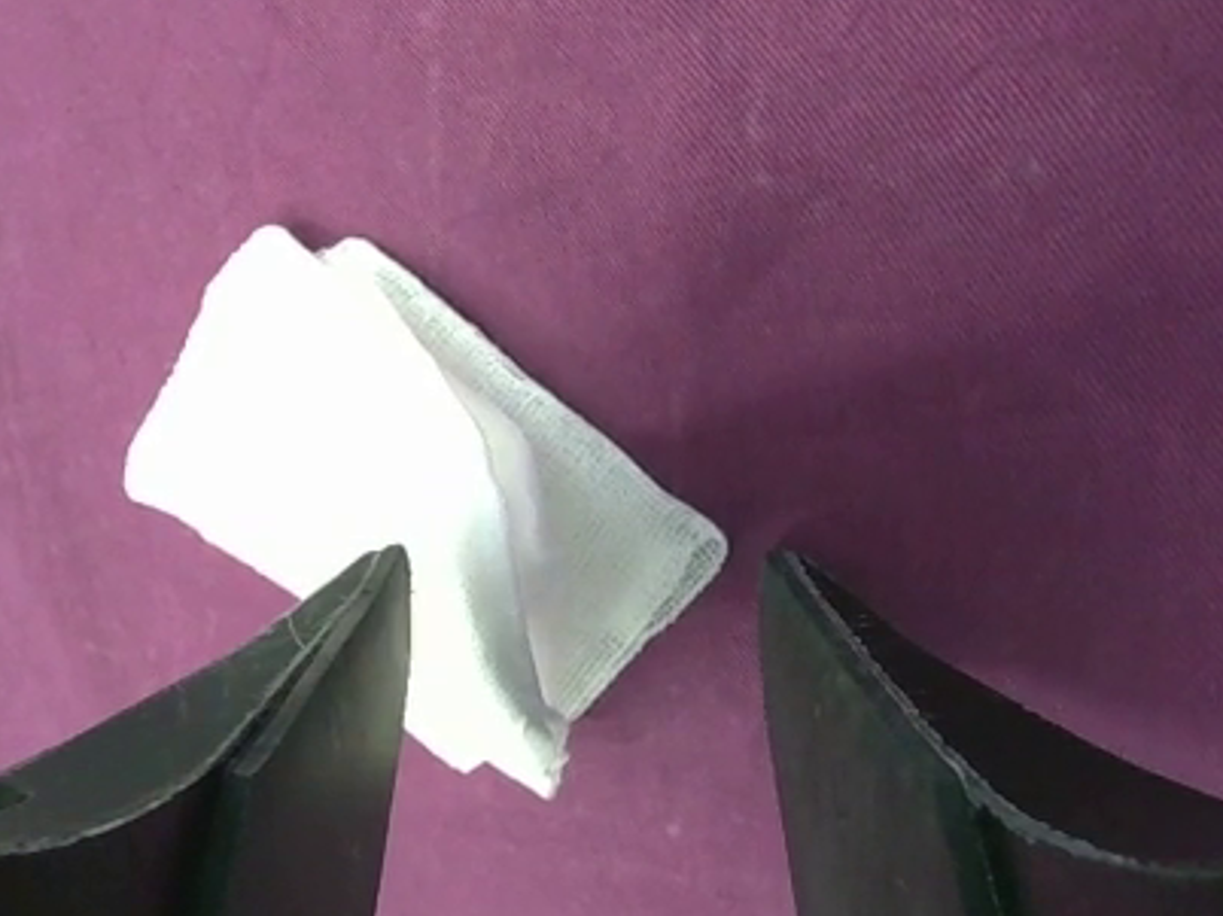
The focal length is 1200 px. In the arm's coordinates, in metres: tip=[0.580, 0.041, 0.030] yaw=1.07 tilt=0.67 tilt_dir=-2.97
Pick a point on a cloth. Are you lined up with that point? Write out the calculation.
Cloth: at (336, 418)
Where the gripper would land, going straight down: (615, 548)
Offset right in the image: about -0.039 m
Offset up in the image: about 0.014 m
Image right, in the arm's axes = (cos(yaw), sin(yaw)) = (cos(1.07), sin(1.07)) = (0.480, 0.877)
Image up, in the arm's axes = (-sin(yaw), cos(yaw)) = (-0.877, 0.480)
Move = offset right * image right + offset up * image up = -0.039 * (0.480, 0.877) + 0.014 * (-0.877, 0.480) = (-0.031, -0.027) m
New position = tip + move = (0.580, 0.041) + (-0.031, -0.027) = (0.549, 0.014) m
Distance to move = sqrt((-0.031)^2 + (-0.027)^2) = 0.041 m
Lined up (within 0.02 m)? 0.041 >= 0.02, so no
